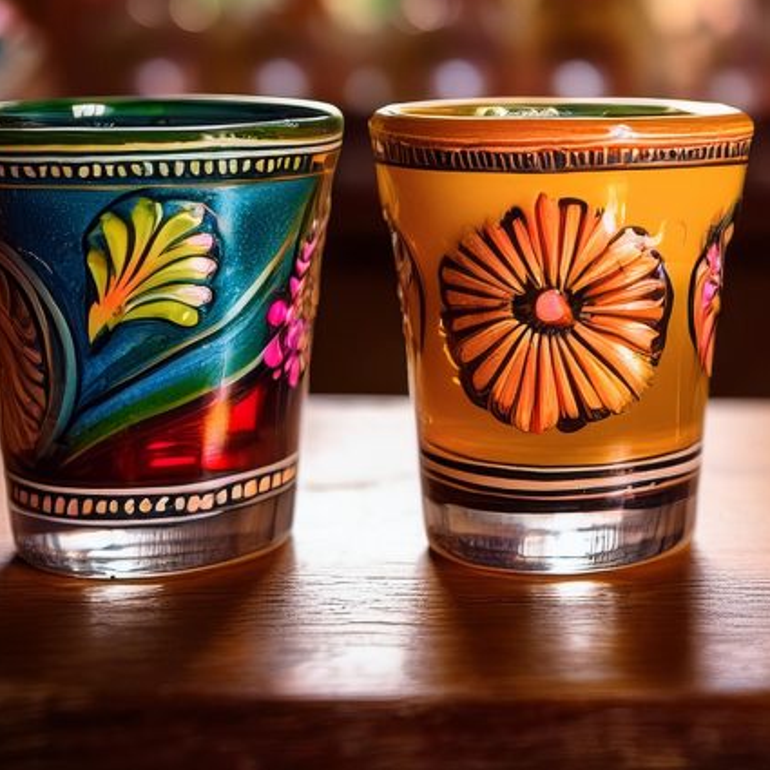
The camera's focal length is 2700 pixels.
### Give me the depth of the clear glass base at (153, 540).
0.348 m

### What's the grasp width for the orange floral shot glass at (560, 316)?
0.040 m

### how long the orange floral shot glass at (560, 316) in real life
0.060 m

### Can u tell how long the clear glass base at (153, 540) is
0.035 m

